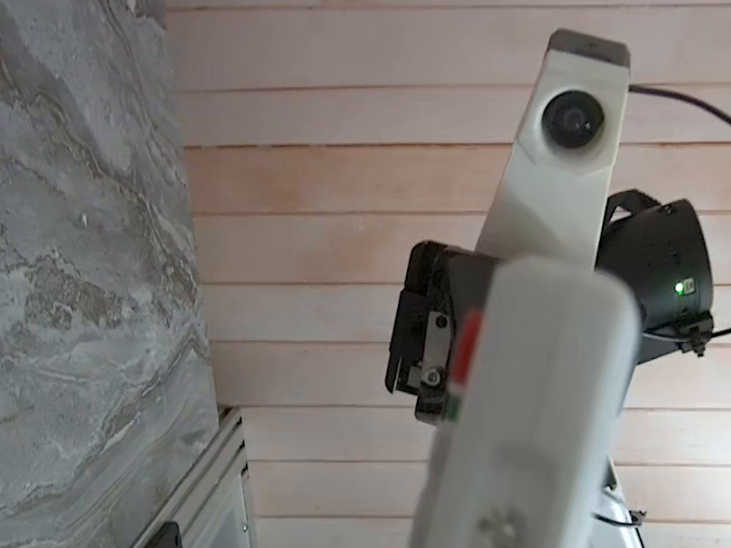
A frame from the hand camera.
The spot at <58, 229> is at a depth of 483 millimetres.
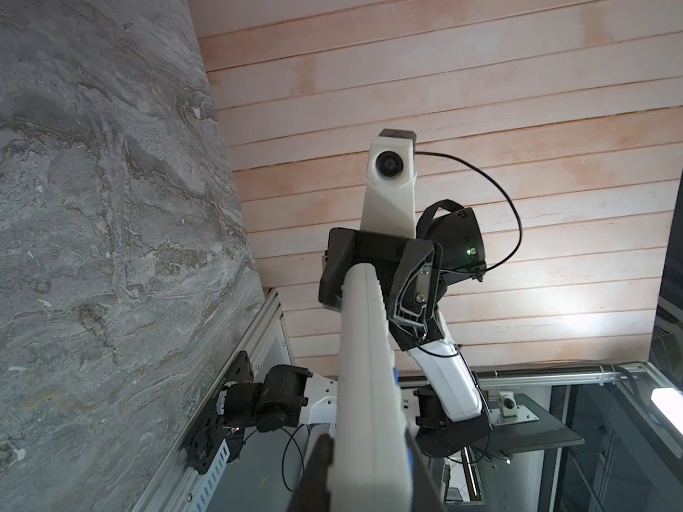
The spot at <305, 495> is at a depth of 69 millimetres.
